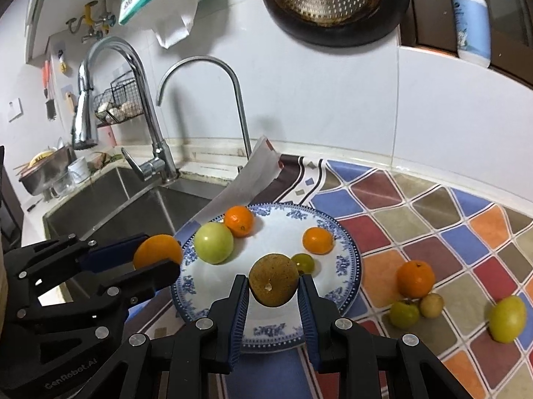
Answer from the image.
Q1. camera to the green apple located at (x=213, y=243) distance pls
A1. 25.3 centimetres

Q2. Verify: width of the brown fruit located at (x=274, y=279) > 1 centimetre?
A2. yes

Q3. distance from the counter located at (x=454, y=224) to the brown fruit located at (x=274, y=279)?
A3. 32.8 centimetres

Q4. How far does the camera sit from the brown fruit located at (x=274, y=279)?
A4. 11.0 centimetres

